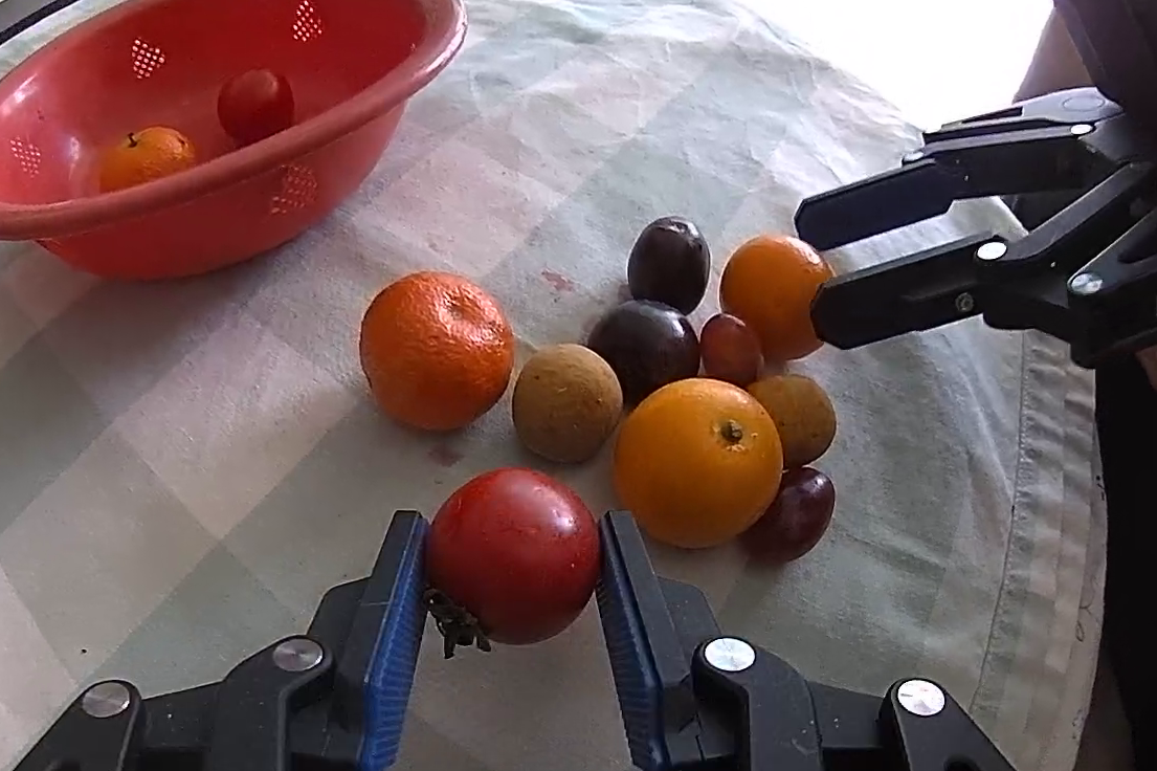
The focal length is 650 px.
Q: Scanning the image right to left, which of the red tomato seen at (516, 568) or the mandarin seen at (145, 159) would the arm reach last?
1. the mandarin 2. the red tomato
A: 1
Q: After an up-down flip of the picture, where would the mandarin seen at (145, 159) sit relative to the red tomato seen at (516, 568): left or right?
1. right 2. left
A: 2
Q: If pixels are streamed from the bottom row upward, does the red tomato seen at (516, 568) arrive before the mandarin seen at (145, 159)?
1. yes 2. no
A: 1
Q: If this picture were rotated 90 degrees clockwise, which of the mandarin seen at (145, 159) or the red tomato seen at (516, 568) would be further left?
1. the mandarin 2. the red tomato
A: 2
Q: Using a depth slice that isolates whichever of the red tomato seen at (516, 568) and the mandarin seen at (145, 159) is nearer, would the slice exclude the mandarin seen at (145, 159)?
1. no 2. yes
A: 2
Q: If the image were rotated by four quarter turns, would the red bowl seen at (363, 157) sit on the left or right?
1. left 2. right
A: 1
